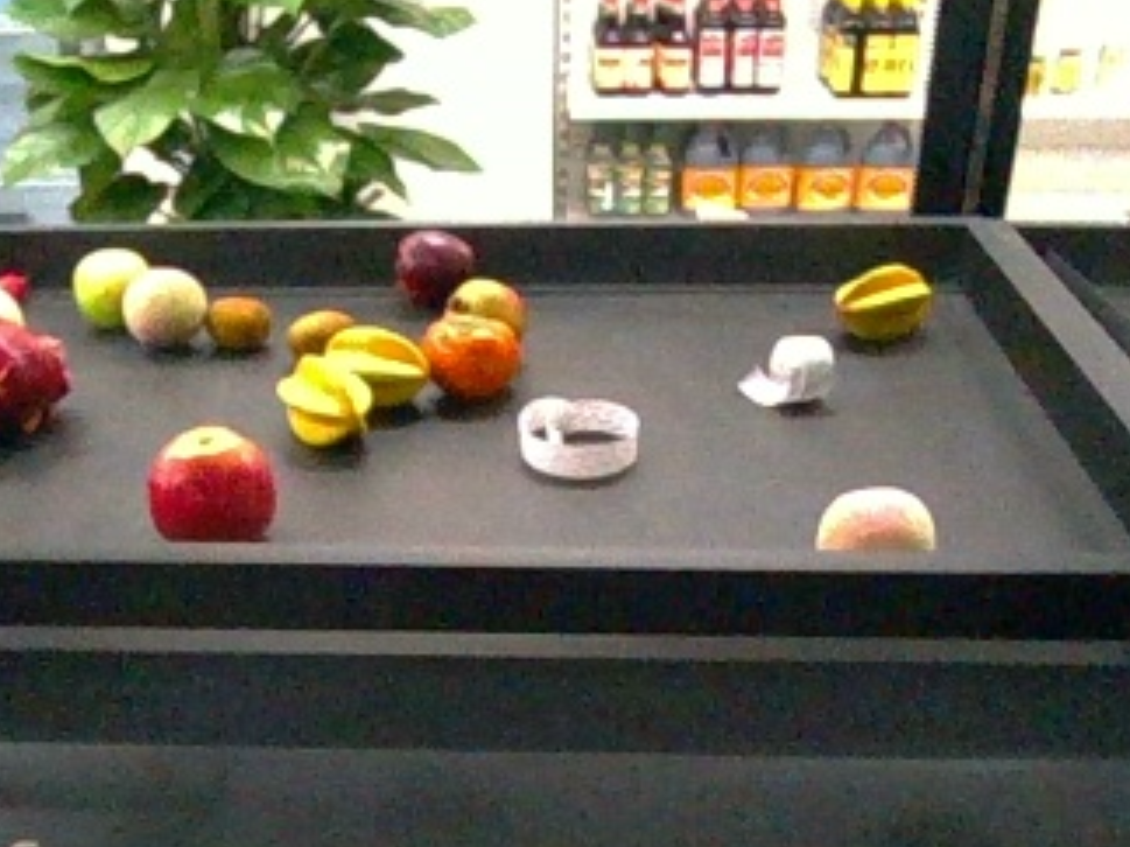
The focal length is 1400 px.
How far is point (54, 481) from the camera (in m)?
1.126
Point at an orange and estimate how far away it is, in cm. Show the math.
Pixel: (474, 355)
Endpoints: (428, 358), (519, 358)
Size in the image = 519 - 428 = 91 px
Physical size: about 8.1 cm
Depth = focal length * physical size / size in the image = 1400 * 8.1 / 91 = 124.6 cm
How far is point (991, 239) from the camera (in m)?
1.417
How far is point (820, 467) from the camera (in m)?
1.122
